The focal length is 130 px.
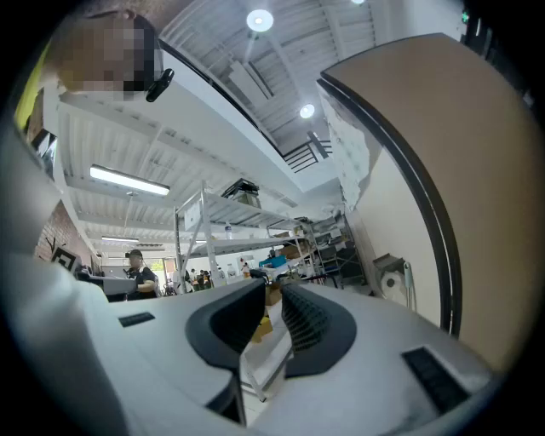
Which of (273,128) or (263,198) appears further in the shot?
(273,128)

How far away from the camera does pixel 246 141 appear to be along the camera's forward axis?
1.395m

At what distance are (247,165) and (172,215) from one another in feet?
9.214

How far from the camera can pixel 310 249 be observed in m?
3.232

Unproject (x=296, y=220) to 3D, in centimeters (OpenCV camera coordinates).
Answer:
(56.8, 13.3, 312.8)

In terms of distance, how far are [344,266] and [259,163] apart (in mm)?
2817

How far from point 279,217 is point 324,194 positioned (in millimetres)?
2056

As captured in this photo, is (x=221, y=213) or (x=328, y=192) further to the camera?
(x=328, y=192)

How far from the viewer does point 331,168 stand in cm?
299.4

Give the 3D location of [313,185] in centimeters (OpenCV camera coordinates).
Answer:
(103.1, -78.1, 317.8)

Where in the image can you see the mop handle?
(407,285)

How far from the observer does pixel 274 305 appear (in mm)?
1452

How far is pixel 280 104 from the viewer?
3516 millimetres

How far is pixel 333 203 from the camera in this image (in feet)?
12.025

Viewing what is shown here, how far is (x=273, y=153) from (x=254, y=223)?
1.309m

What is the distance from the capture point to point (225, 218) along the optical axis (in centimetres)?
173.1

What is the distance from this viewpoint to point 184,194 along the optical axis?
2448mm

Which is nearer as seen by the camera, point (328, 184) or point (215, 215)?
point (215, 215)
